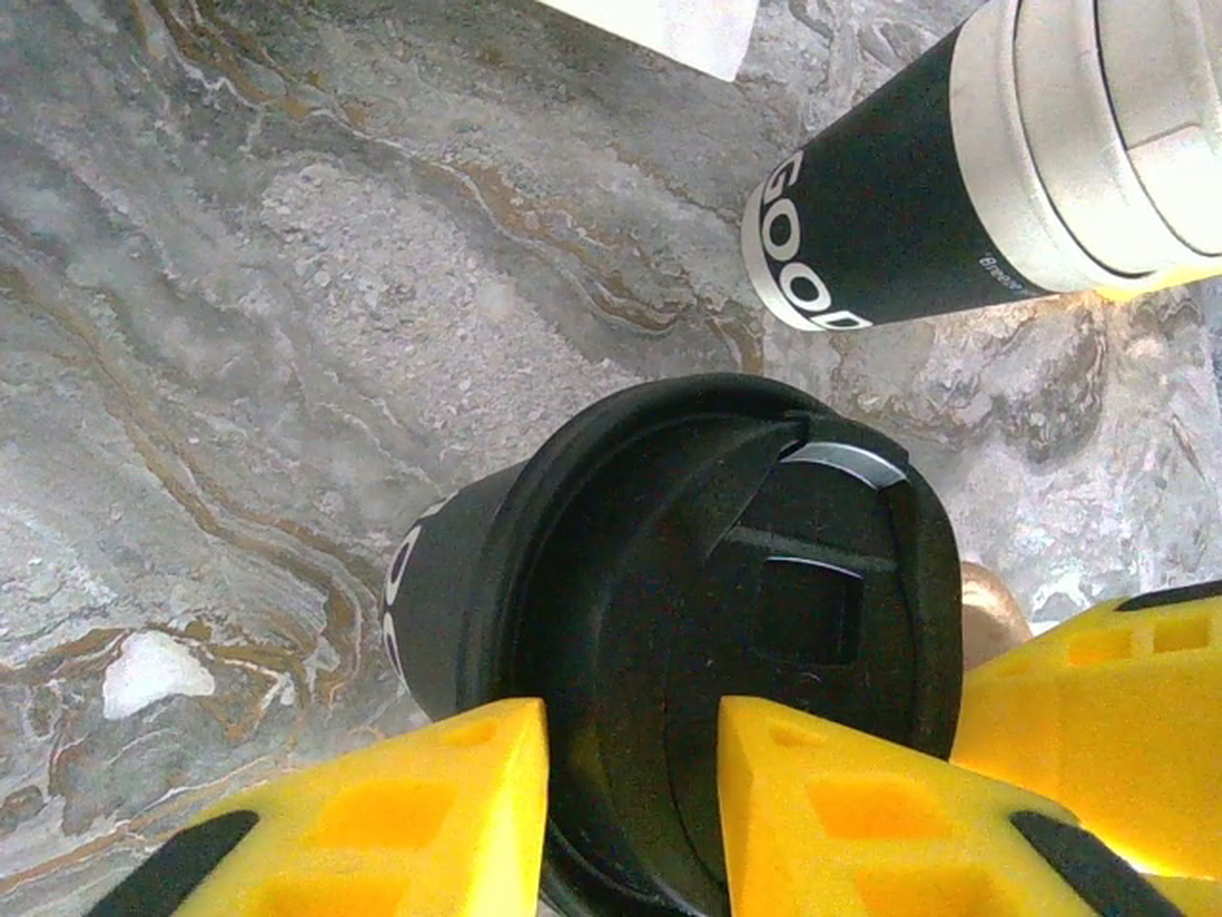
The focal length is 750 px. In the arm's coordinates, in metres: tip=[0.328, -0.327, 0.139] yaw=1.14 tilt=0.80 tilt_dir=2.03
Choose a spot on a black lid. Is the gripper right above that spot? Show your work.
Black lid: pixel (718, 539)
Where the gripper would land: (630, 741)
Offset right in the picture ~ 0.010 m
Offset up in the picture ~ 0.024 m
Picture right, in the arm's axes = (cos(yaw), sin(yaw)) = (cos(1.14), sin(1.14)) = (0.418, 0.909)
Picture up, in the arm's axes = (-sin(yaw), cos(yaw)) = (-0.909, 0.418)
Move = offset right * picture right + offset up * picture up = 0.010 * (0.418, 0.909) + 0.024 * (-0.909, 0.418) = (-0.018, 0.019) m
Target = tip + move = (0.328, -0.327) + (-0.018, 0.019) = (0.310, -0.308) m
Length of the move = sqrt((-0.018)**2 + 0.019**2) = 0.026 m
Lined up (within 0.02 m)? 0.026 >= 0.02, so no
